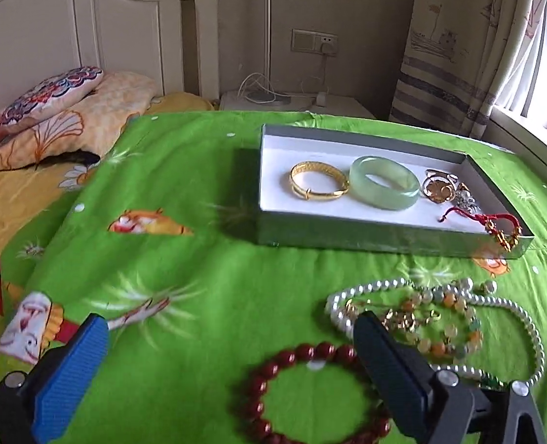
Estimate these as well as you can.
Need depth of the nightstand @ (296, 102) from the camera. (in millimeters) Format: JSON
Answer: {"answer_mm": 963}
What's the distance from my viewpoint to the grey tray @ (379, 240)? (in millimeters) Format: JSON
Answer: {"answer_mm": 223}
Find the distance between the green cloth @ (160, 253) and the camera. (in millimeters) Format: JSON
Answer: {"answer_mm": 210}
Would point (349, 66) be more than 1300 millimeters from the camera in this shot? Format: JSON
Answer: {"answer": false}
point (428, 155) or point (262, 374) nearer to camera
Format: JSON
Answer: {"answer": "point (262, 374)"}
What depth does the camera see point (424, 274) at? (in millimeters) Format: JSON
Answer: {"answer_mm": 221}
